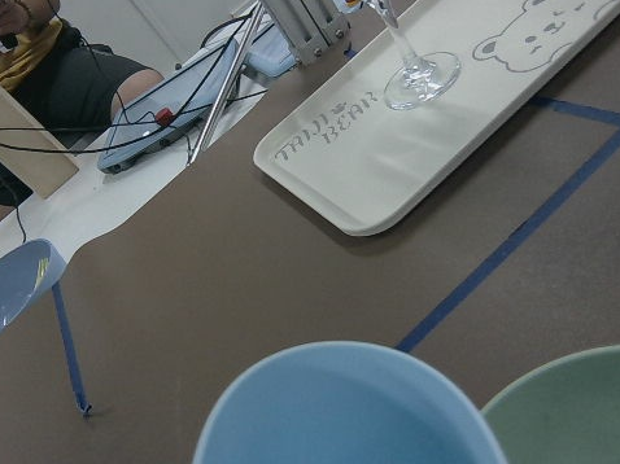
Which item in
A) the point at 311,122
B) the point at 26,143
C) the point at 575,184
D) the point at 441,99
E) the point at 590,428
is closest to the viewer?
the point at 590,428

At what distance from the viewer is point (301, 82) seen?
2.126 ft

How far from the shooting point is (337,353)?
18.6cm

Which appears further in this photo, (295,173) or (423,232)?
(295,173)

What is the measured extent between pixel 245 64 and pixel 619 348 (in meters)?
0.887

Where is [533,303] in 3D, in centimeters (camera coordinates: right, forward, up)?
(11.7, 31.9, -3.8)

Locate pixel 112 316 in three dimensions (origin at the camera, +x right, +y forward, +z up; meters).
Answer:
(-0.177, 0.538, -0.076)

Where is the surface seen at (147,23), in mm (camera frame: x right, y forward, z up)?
(-642, 2356, 822)

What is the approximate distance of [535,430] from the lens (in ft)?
0.757

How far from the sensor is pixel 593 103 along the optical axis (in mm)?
393

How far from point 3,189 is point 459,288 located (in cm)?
124.6

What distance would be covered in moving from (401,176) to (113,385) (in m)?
0.273

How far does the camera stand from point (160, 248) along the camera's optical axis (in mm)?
577

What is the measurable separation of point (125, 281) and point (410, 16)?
0.382 m

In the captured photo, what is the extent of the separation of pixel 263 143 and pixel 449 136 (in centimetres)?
19.4

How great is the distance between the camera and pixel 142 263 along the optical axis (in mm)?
574

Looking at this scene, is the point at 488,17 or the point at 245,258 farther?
the point at 488,17

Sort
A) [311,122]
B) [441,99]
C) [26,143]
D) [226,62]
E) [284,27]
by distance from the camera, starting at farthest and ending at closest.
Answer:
[26,143] > [226,62] > [284,27] > [311,122] > [441,99]

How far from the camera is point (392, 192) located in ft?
1.443

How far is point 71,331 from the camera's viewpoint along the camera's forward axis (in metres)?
0.561

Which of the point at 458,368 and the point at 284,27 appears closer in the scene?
the point at 458,368

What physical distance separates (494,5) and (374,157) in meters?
0.193

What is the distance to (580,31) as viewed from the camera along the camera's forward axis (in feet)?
1.462
